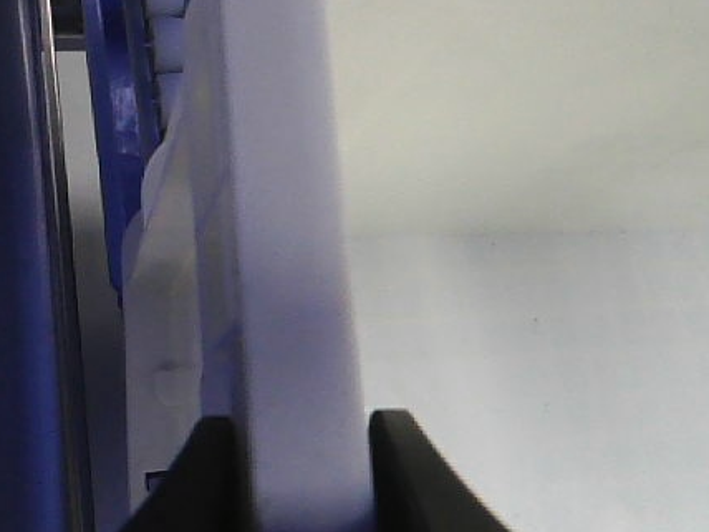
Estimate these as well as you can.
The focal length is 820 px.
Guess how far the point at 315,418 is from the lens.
Roughly 9.5 centimetres.

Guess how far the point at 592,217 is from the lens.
Roughly 34.4 centimetres.

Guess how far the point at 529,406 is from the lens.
Roughly 33.7 centimetres.

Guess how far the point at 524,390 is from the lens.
Roughly 33.9 centimetres.

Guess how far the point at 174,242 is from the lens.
Roughly 21.6 centimetres.

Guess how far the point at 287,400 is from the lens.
Roughly 9.6 centimetres.

